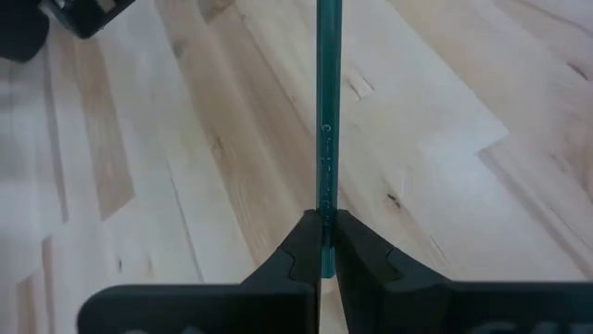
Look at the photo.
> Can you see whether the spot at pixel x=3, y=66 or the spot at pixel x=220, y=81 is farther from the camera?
The spot at pixel x=3, y=66.
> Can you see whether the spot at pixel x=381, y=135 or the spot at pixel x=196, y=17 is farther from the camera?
The spot at pixel x=196, y=17.
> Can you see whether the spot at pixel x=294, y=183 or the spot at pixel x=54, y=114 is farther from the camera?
The spot at pixel x=54, y=114.
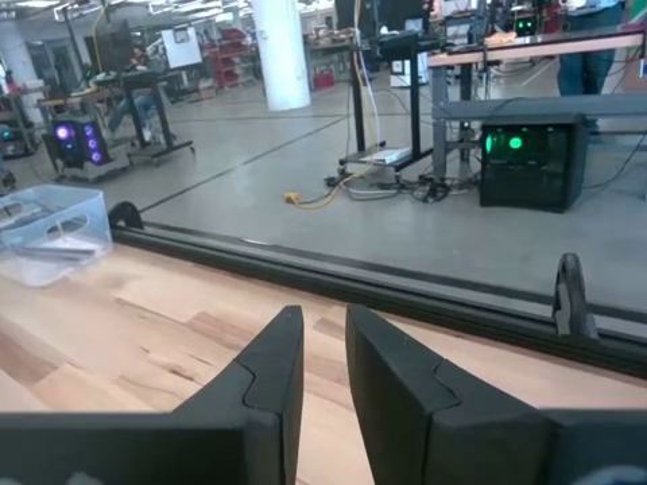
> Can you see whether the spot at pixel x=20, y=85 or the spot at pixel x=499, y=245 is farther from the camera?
The spot at pixel x=20, y=85.
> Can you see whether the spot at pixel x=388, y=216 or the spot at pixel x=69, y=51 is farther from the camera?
The spot at pixel x=69, y=51.
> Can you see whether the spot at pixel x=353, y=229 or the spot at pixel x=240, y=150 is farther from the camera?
The spot at pixel x=240, y=150.
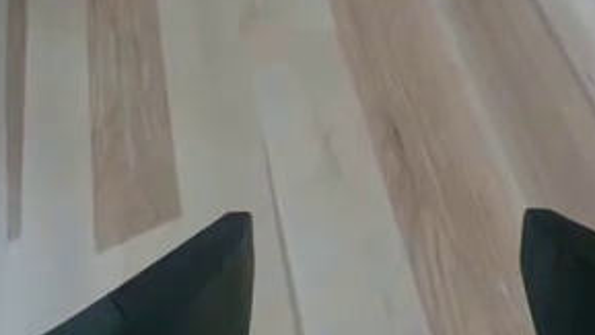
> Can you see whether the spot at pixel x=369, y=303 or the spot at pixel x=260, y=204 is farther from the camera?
The spot at pixel x=260, y=204.
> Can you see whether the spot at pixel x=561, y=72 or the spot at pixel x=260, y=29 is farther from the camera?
The spot at pixel x=260, y=29.
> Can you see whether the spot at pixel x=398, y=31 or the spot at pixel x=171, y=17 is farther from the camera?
The spot at pixel x=171, y=17.
